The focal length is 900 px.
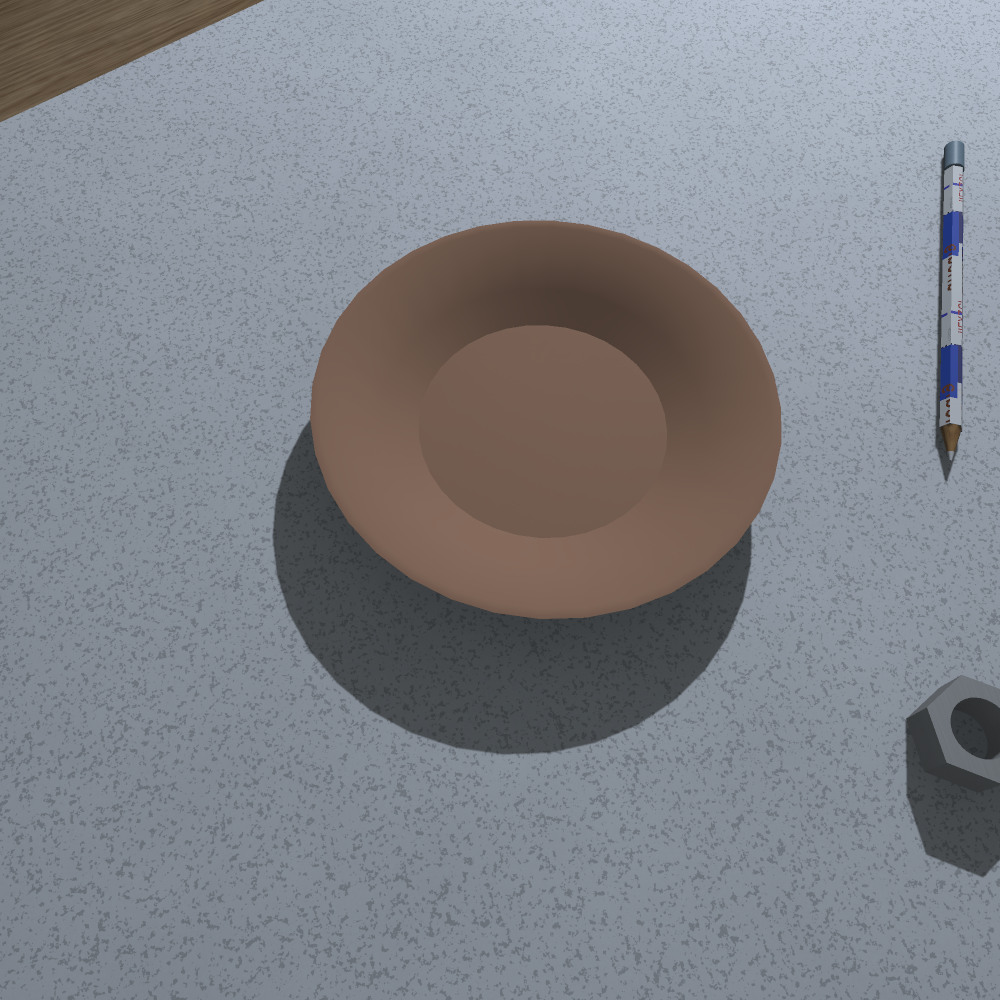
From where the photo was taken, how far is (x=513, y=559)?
0.868 ft

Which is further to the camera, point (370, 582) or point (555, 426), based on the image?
point (555, 426)

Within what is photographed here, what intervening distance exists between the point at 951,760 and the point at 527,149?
262 mm

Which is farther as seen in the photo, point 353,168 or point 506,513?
point 353,168

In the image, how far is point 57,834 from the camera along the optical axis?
0.776 ft

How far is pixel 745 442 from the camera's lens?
27.7 cm

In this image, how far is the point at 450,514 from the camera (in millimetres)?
275

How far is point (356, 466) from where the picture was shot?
27.0cm

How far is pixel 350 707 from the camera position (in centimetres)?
25.4

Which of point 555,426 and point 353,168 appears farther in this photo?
point 353,168

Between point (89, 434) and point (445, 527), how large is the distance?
12.3 cm

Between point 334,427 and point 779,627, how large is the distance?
147 mm

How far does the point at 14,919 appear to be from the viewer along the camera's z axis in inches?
8.95

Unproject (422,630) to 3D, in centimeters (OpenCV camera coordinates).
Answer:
(-2.3, 3.8, 26.4)

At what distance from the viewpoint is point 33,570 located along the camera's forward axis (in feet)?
0.886

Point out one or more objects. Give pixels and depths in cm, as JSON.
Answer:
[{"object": "nut", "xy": [942, 742], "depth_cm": 24.0}, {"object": "plate", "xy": [546, 419], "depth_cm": 29.4}]

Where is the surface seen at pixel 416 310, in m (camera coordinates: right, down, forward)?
(-0.028, -0.064, 0.301)

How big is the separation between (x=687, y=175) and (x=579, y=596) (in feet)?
0.626
